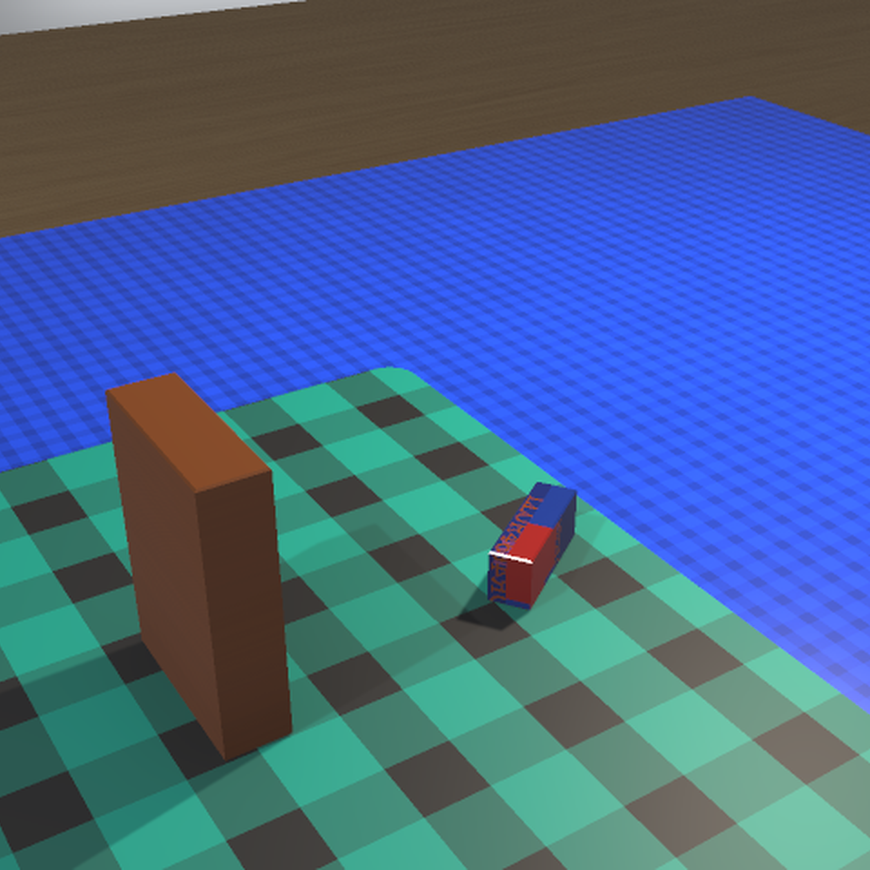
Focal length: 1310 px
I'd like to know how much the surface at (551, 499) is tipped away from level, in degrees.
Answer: 0
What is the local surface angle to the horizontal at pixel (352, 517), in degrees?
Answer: 0
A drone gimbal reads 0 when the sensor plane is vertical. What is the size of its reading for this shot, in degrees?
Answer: 30
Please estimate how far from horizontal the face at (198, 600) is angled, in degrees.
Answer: 90
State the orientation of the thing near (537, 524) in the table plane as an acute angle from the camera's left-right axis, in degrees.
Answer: 67
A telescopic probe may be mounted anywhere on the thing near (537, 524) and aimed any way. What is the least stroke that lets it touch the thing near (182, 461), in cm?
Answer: 10
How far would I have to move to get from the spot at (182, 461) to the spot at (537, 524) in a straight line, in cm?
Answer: 18
